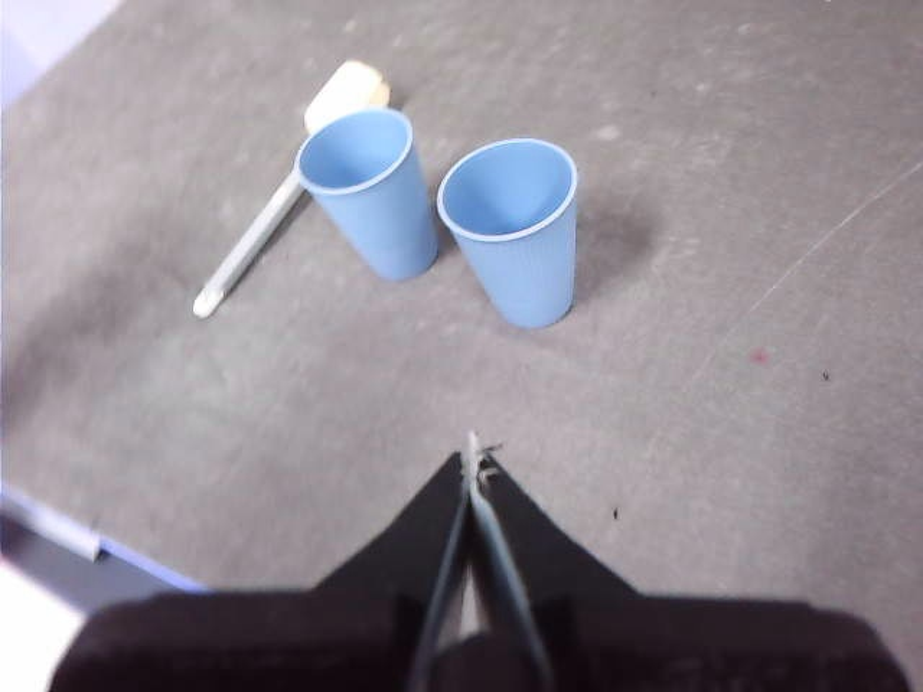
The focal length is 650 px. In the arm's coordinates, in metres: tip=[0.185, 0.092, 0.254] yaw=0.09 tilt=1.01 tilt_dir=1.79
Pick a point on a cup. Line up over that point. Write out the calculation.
Cup: at (356, 165)
Spot straight below the gripper: (563, 679)
Gap right in the image ≈ -0.122 m
Gap up in the image ≈ 0.331 m
Image right, in the arm's axes = (cos(yaw), sin(yaw)) = (cos(0.09), sin(0.09)) = (0.996, 0.090)
Image up, in the arm's axes = (-sin(yaw), cos(yaw)) = (-0.090, 0.996)
Move = gap right × image right + gap up × image up = -0.122 × (0.996, 0.090) + 0.331 × (-0.090, 0.996) = (-0.151, 0.319) m
New position = tip + move = (0.185, 0.092) + (-0.151, 0.319) = (0.034, 0.411) m
Length of the move = √((-0.151)² + 0.319²) = 0.353 m
Lined up before the move (within 0.02 m)? 0.353 ≥ 0.02, so no
